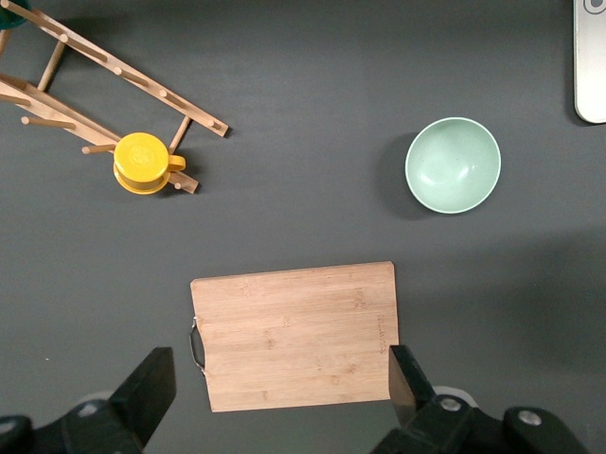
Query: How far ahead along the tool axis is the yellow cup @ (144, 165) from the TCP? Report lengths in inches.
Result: 12.8
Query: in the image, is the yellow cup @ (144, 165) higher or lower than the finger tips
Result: higher
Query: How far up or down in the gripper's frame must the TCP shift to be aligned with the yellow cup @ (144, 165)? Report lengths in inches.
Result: up 4.7
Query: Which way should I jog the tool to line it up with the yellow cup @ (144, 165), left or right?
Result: left
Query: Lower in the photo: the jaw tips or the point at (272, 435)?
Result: the point at (272, 435)
